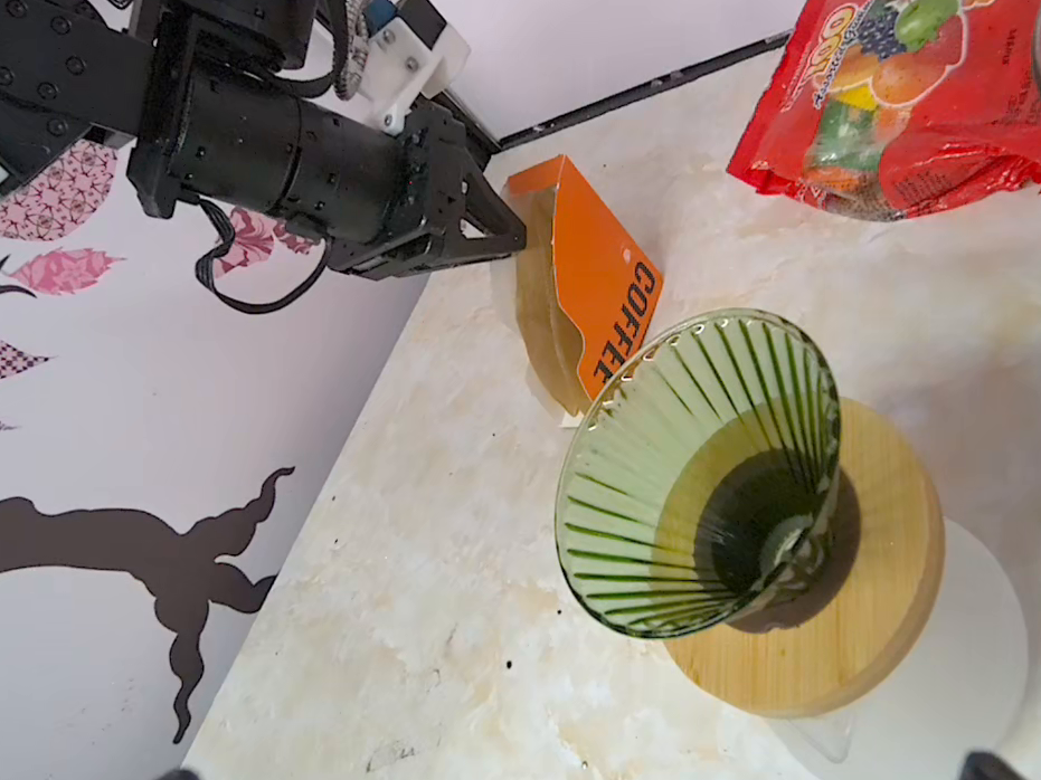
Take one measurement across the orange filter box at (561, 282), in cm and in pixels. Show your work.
Actual size ≈ 8.8 cm
Endpoints: (519, 318), (624, 230)
Size in pixels = √((624 − 519)² + (318 − 230)²) = 137 px
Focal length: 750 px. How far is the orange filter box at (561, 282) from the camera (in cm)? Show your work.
Distance = focal length × actual size ÷ size in pixels = 750 × 8.8 ÷ 137 = 48.2 cm
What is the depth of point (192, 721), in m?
0.72
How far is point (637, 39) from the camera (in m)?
0.67
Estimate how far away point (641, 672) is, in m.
0.37
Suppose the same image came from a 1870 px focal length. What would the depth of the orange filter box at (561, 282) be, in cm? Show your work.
Distance = focal length × actual size ÷ size in pixels = 1870 × 8.8 ÷ 137 = 120.1 cm
